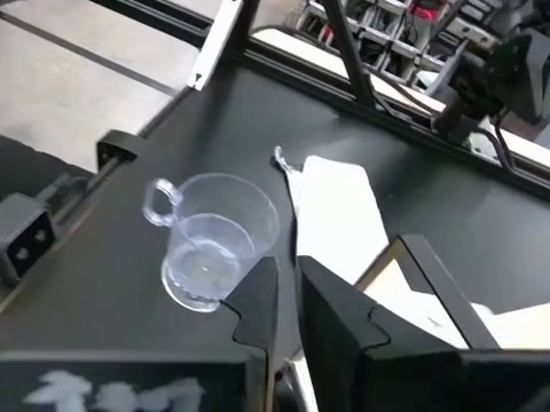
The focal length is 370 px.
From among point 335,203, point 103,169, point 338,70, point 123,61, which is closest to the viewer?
point 103,169

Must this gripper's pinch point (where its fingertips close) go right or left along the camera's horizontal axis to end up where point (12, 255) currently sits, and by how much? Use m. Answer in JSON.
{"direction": "left", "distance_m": 0.174}

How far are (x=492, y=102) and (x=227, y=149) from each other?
36.7 centimetres

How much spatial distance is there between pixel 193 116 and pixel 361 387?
0.417 meters

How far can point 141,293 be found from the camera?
0.278 meters

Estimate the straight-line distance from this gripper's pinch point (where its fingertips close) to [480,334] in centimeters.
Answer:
6.8

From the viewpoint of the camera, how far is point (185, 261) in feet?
0.988

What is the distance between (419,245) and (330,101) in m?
0.453

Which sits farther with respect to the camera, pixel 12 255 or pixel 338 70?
pixel 338 70

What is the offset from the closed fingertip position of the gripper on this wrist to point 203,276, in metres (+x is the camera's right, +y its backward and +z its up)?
(-0.062, -0.193, -0.039)

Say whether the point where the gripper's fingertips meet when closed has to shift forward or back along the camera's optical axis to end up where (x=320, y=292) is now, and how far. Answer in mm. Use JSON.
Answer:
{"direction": "back", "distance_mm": 29}

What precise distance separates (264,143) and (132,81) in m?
1.599

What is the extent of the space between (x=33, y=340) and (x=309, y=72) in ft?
1.643

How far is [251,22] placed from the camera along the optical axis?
0.526 metres

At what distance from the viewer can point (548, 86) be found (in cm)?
32.9

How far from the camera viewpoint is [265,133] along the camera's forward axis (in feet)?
1.514

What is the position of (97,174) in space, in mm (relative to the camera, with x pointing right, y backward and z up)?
(-168, -339, 30)

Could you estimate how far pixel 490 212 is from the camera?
50.7 cm

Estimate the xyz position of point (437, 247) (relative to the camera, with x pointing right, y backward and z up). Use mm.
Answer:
(179, -425, -47)

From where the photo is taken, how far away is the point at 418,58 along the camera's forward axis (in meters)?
1.912

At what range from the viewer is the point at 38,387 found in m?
0.034

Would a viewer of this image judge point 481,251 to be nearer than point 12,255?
No

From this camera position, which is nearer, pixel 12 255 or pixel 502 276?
pixel 12 255

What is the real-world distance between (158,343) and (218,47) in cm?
38.3

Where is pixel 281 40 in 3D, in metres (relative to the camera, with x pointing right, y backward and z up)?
(0.009, -0.633, 0.282)

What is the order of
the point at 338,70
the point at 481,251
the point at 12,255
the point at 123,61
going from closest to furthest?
1. the point at 12,255
2. the point at 481,251
3. the point at 338,70
4. the point at 123,61

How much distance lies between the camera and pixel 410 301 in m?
0.329
